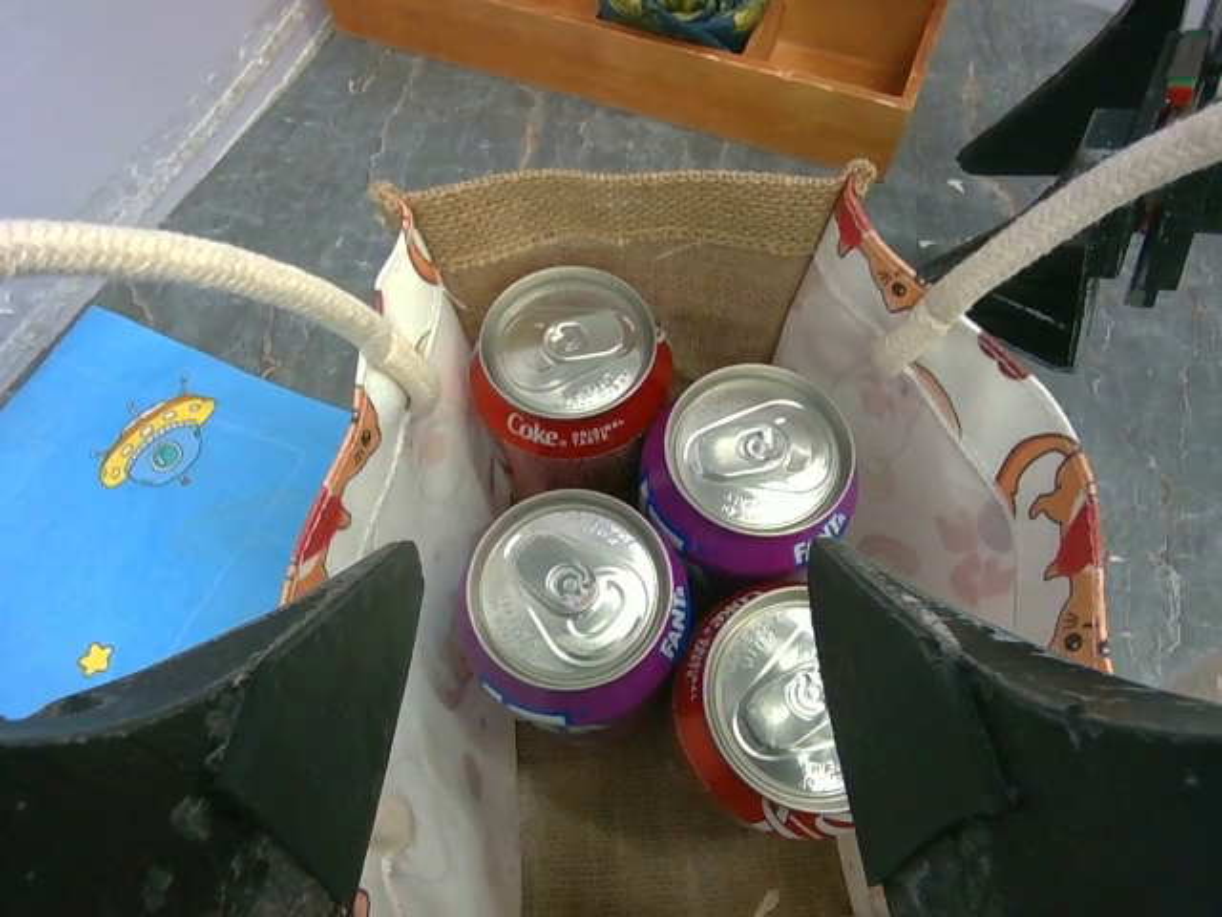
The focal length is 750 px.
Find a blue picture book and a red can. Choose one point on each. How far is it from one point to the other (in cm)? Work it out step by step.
Blue picture book: pixel (163, 472), depth: about 32.5 cm
Red can: pixel (575, 362), depth: about 22.4 cm
Offset in the image plane: about 19.1 cm
Depth offset = 32.5 - 22.4 = 10.1 cm
Total distance = sqrt(offset in the image plane^2 + depth offset^2) = sqrt(19.1^2 + 10.1^2) = 21.6 cm
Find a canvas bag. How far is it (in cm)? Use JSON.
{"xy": [978, 495], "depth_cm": 20.6}
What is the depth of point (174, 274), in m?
0.133
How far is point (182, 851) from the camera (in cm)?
6.9
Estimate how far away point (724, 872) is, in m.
0.265
